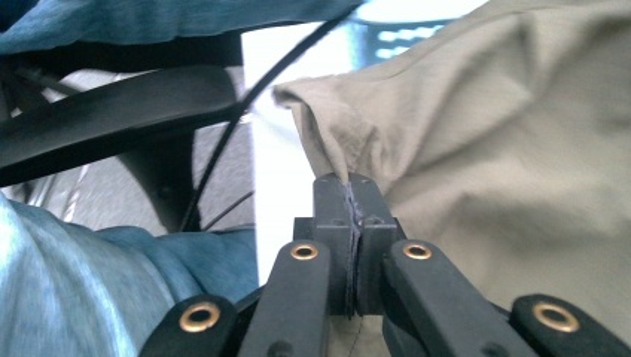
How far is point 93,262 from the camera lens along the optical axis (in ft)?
0.677

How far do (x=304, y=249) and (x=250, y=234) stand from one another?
29.9cm

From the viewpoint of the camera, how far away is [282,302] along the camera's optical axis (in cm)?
5.6

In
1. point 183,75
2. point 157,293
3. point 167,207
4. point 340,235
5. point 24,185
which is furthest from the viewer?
point 24,185

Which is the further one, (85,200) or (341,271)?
(85,200)

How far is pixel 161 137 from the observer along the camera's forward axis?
309 millimetres

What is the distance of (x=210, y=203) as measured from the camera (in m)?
1.101

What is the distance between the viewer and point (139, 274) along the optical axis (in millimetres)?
244

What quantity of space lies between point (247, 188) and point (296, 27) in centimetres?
79.9

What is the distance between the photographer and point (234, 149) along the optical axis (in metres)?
1.223

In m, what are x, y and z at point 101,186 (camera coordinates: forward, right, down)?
(1.169, -0.775, 0.031)

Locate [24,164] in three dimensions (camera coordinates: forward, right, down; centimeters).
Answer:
(28.5, -25.8, -1.2)

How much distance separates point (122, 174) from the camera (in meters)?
1.193

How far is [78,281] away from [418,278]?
209 mm

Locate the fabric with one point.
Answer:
[505, 149]

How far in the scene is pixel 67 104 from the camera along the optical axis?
12.37 inches

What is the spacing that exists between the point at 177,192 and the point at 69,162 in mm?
131

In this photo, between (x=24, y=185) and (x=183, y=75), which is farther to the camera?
(x=24, y=185)
